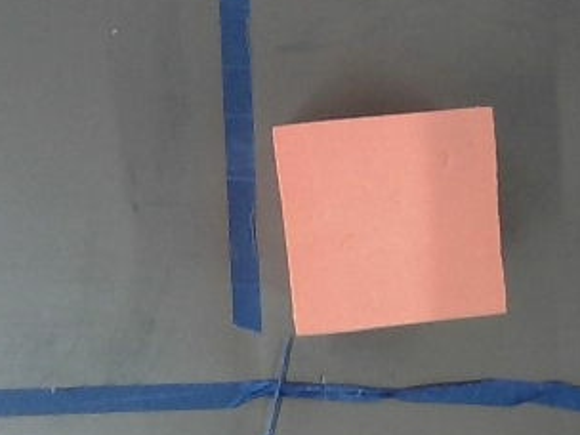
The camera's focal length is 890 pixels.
The span of the orange block at (388,197) from edge to edge is 6 centimetres.
